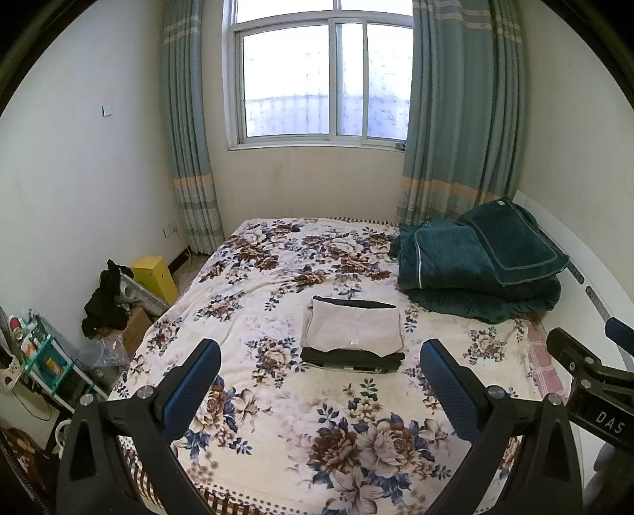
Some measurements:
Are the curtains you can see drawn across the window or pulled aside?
The curtains are pulled aside, leaving the window uncovered.

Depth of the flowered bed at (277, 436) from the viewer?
1.8 ft

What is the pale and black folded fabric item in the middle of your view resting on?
It is resting on the flowered cover of the bed.

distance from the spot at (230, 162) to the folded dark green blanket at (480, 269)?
6.1 ft

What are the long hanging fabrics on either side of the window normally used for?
Blocking light and giving privacy

